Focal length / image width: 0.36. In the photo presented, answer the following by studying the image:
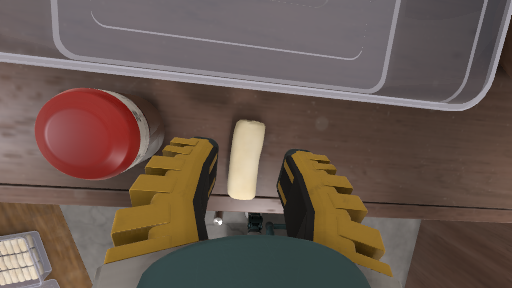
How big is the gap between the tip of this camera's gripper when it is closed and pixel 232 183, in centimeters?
6.6

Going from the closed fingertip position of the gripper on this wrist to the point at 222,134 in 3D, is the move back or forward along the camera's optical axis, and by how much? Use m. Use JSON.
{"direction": "forward", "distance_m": 0.074}

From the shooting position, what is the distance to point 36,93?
170 millimetres

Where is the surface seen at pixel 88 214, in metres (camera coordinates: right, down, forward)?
(-0.841, 0.354, 0.990)

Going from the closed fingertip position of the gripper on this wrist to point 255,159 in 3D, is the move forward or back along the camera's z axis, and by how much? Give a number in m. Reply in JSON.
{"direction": "forward", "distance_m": 0.059}

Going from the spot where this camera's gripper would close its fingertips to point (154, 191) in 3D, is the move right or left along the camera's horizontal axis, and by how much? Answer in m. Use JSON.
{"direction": "left", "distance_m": 0.033}

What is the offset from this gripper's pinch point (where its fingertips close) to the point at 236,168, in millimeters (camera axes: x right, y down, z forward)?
(-13, 3, 57)

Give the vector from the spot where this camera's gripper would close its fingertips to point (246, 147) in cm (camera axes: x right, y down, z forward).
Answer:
(-0.4, -1.5, 5.5)

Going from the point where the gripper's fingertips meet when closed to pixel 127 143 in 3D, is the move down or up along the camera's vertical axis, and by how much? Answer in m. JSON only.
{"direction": "up", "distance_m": 0.019}

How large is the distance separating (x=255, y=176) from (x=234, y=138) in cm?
4.0

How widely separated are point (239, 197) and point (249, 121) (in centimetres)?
7.0

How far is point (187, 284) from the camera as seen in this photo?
37 millimetres

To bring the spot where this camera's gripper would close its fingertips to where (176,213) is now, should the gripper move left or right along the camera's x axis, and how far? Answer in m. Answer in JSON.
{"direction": "left", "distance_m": 0.023}

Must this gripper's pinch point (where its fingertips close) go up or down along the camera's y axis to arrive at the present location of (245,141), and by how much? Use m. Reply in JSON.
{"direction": "up", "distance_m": 0.020}

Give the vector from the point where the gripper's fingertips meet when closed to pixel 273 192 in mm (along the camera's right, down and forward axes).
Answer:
(22, 33, 90)

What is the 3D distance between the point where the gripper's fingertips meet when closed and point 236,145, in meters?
0.059

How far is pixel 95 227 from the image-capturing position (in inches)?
39.53

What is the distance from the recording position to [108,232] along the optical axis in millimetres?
1015

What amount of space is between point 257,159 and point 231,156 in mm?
23

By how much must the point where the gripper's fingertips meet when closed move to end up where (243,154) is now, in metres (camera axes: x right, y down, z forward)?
(-0.007, -0.009, 0.056)
